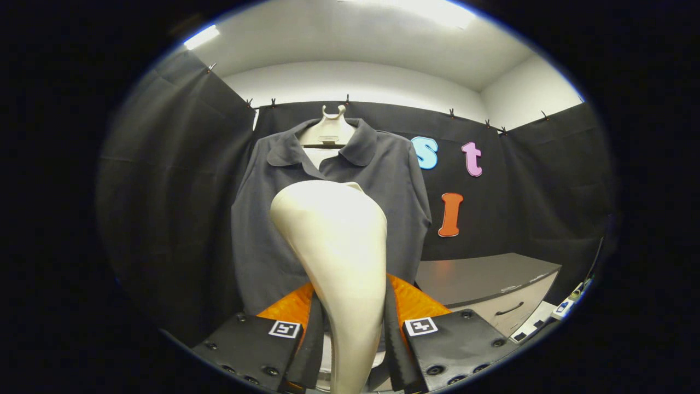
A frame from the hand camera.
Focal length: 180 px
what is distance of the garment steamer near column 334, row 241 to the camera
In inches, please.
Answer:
Approx. 4.3 inches.
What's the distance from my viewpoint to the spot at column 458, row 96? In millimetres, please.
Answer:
Approx. 1638 millimetres.
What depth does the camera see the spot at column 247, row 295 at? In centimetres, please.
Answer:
Approx. 29.9 centimetres.
